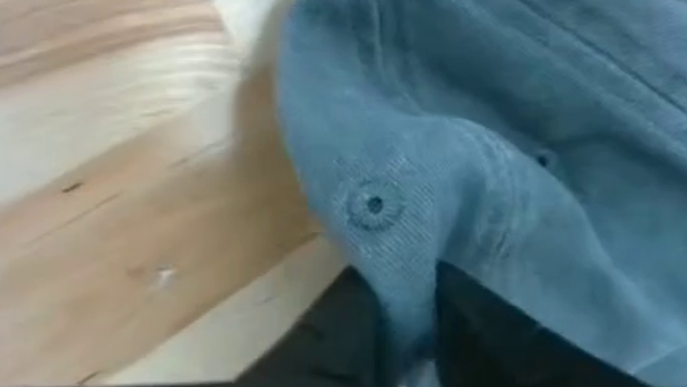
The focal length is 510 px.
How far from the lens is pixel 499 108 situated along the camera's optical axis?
0.127 m

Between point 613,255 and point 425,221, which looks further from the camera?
point 613,255

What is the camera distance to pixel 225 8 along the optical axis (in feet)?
0.393

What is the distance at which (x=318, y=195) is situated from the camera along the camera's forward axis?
102mm

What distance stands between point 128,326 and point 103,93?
0.179ft

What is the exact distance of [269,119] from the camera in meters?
0.129

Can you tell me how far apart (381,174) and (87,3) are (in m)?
0.072

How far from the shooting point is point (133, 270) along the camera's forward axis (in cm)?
12.2

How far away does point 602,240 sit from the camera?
12.9cm

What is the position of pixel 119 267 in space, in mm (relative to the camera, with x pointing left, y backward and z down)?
(52, -121, 17)

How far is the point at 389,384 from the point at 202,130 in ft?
0.234

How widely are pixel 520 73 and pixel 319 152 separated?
5.5cm

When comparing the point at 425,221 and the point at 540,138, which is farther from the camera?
the point at 540,138

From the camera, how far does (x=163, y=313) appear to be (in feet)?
0.416

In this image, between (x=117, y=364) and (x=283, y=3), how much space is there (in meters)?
0.096

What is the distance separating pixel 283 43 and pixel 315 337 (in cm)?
7.5

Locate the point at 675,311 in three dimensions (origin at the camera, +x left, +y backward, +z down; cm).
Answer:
(-8.6, -12.8, 3.1)

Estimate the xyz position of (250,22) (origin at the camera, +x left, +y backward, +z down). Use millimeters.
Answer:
(22, -123, -41)

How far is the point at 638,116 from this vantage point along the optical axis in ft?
0.409

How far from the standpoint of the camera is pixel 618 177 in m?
0.130
